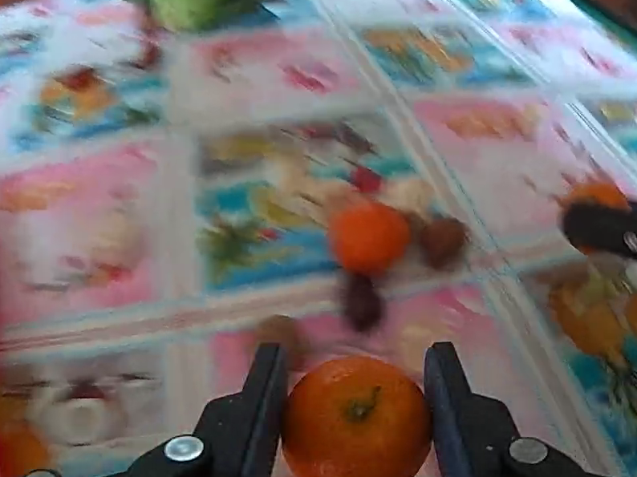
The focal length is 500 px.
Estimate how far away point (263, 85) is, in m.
0.350
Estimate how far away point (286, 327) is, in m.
0.187
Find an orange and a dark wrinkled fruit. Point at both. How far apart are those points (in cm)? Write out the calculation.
Orange: pixel (355, 420), depth ≈ 9.9 cm
Dark wrinkled fruit: pixel (364, 308), depth ≈ 20.1 cm
Gap across the image ≈ 1.0 cm
Depth gap = 20.1 - 9.9 = 10.2 cm
Total distance = √(gap across the image² + depth gap²) = √(1.0² + 10.2²) = 10.2 cm
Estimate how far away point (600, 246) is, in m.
0.174
